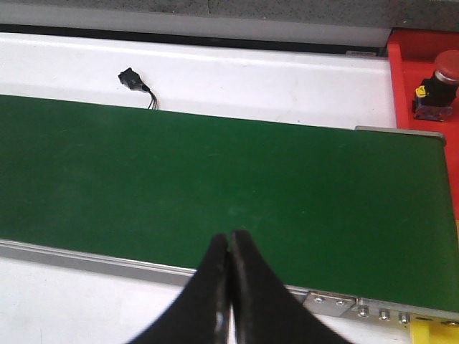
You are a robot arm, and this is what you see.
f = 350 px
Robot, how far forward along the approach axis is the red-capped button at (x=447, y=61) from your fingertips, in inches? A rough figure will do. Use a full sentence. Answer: Counting only the direction the gripper points, the red-capped button at (x=447, y=61) is ahead of the jaw tips by 10 inches.
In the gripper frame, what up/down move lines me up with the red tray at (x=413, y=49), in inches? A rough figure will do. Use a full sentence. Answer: The TCP, moving up or down in the gripper's own frame to center on the red tray at (x=413, y=49), needs to go 2 inches up.
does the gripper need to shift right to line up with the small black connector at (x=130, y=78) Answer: no
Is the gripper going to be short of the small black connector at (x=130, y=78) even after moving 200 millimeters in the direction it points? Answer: yes
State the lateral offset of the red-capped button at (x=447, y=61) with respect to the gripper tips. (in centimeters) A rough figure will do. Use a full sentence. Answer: Lining my fingers up with the red-capped button at (x=447, y=61) takes a sideways move of 22 centimeters right.
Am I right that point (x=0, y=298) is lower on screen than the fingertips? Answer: Yes.
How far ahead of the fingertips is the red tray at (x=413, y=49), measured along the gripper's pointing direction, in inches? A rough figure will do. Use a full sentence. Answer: The gripper's remaining advance to be level with the red tray at (x=413, y=49) is 14 inches.
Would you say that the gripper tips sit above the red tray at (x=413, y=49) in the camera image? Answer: No.
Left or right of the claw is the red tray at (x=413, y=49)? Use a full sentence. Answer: To reach the red tray at (x=413, y=49), the hand has to go right.
